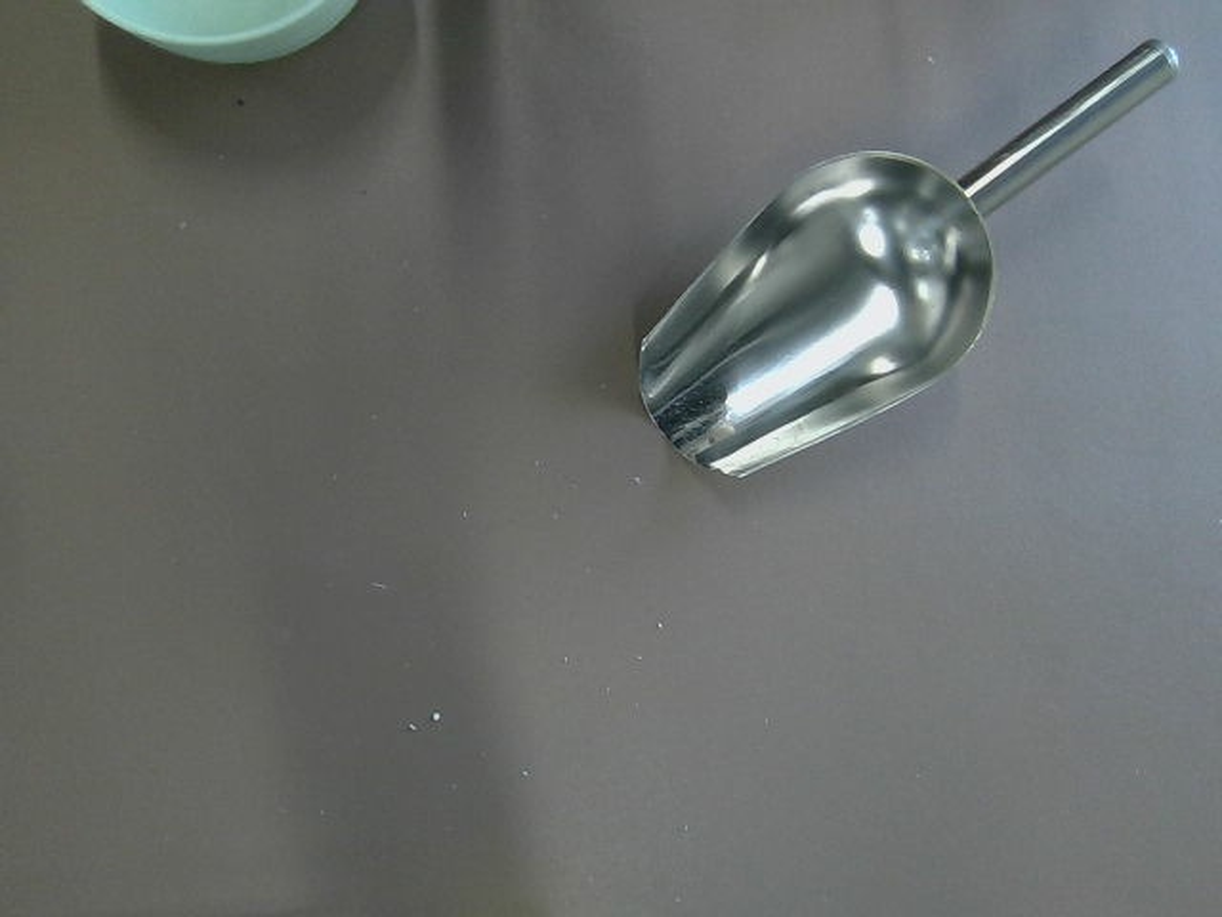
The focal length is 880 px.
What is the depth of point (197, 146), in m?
0.379
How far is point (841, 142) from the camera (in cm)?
38.9
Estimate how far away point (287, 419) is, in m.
0.378
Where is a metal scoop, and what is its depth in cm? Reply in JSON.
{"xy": [820, 316], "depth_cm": 36.3}
